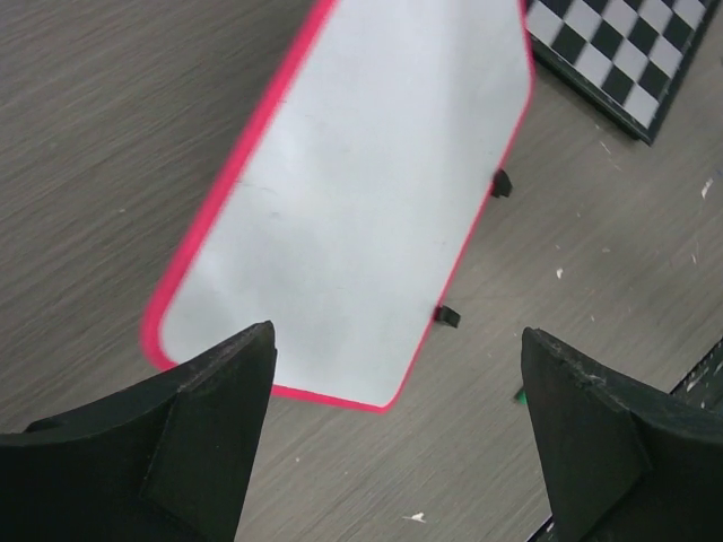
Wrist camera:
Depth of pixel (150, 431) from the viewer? Pixel (150, 431) has a depth from the camera of 3.1in.
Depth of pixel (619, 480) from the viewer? Pixel (619, 480) has a depth from the camera of 3.1in.
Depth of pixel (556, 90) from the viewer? Pixel (556, 90) has a depth from the camera of 20.1in.
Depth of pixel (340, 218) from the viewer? Pixel (340, 218) has a depth from the camera of 10.9in.
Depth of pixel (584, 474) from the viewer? Pixel (584, 474) has a depth from the camera of 3.7in.
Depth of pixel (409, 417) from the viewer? Pixel (409, 417) has a depth from the camera of 17.9in.
